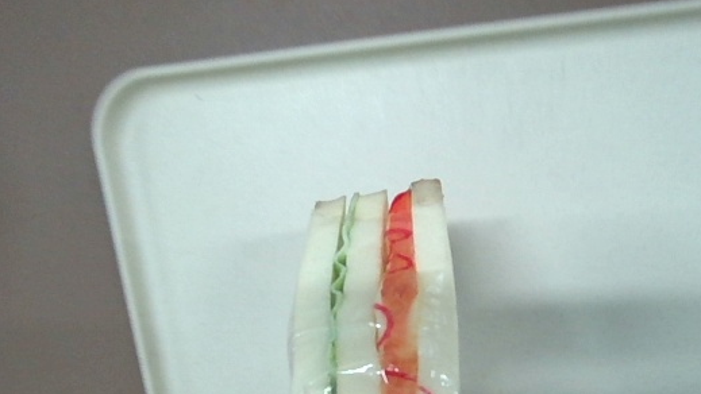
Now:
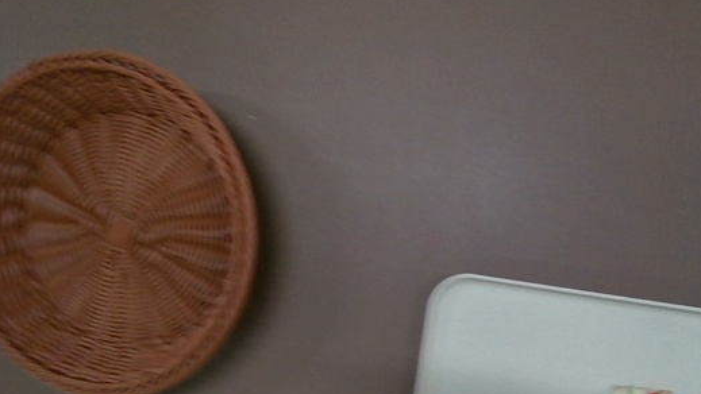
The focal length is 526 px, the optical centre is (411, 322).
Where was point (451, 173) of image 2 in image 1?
out of view
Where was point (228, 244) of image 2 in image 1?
out of view
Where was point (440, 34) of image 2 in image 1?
out of view
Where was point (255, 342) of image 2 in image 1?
out of view
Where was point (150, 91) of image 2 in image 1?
out of view
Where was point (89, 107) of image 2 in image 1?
out of view
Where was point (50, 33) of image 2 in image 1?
out of view
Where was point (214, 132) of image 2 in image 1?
out of view
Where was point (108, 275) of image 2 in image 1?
out of view
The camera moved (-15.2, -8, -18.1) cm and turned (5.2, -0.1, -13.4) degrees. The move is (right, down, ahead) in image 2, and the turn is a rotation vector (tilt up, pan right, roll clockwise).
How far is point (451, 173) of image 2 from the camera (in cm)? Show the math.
Match in image 1: out of view, so can't triangulate
Estimated depth ≈ 45.1 cm
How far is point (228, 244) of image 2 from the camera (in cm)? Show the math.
Match in image 1: out of view, so can't triangulate
Estimated depth ≈ 46.6 cm
